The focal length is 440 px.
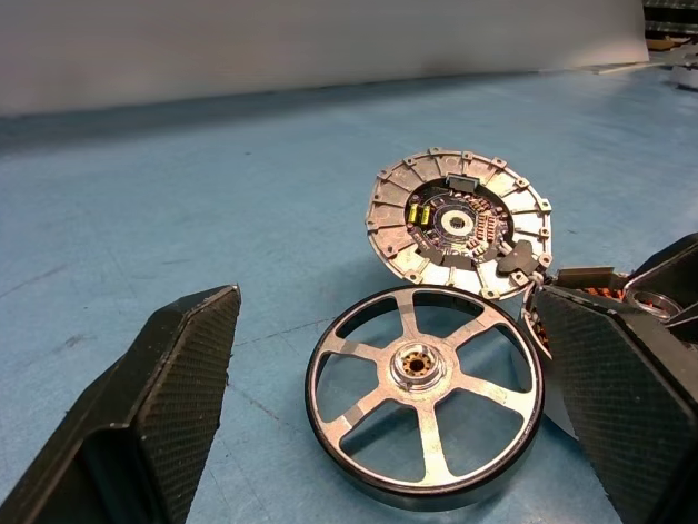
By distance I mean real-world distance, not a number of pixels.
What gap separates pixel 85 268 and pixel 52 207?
104 millimetres

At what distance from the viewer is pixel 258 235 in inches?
12.40

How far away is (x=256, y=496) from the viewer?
0.532ft

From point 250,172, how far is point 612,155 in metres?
0.391

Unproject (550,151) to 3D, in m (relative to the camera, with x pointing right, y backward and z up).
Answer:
(0.223, -0.478, 0.122)

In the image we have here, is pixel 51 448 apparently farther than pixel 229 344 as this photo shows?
No

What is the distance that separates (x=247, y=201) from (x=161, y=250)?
0.281 ft

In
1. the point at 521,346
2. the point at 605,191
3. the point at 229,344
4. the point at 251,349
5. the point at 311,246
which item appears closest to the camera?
the point at 229,344

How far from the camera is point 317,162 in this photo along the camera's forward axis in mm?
429

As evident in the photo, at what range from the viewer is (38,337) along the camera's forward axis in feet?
0.745

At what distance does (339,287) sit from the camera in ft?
0.875

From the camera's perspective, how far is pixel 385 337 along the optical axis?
8.52 inches

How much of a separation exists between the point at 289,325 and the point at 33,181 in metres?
0.303

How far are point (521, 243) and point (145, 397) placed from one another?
7.22 inches

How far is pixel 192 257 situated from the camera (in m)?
0.290

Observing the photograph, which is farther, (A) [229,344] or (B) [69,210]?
(B) [69,210]

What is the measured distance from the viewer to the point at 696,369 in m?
0.062

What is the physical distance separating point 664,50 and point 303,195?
910 mm

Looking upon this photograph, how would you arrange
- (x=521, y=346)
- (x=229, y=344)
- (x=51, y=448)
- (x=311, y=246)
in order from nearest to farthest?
1. (x=51, y=448)
2. (x=229, y=344)
3. (x=521, y=346)
4. (x=311, y=246)

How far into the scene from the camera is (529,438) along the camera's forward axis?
0.476ft

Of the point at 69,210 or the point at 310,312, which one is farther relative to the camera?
the point at 69,210

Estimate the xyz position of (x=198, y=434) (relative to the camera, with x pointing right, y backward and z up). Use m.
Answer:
(-0.028, -0.079, -0.032)

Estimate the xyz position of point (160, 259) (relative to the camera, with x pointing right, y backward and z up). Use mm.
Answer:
(-125, -288, 1)
